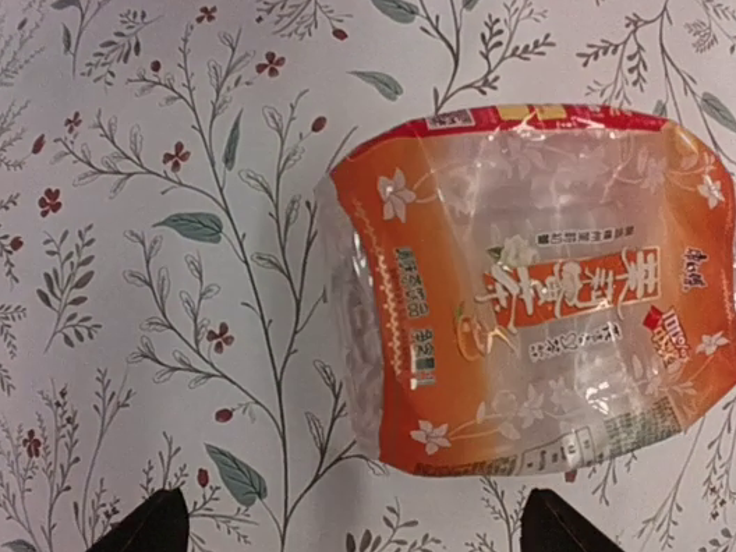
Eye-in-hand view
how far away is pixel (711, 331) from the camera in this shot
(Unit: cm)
14.0 cm
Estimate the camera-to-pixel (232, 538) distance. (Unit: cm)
18.0 cm
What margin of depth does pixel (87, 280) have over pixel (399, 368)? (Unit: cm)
8.6 cm
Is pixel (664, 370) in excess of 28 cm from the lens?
No
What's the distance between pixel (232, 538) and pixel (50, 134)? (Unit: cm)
22.9 cm
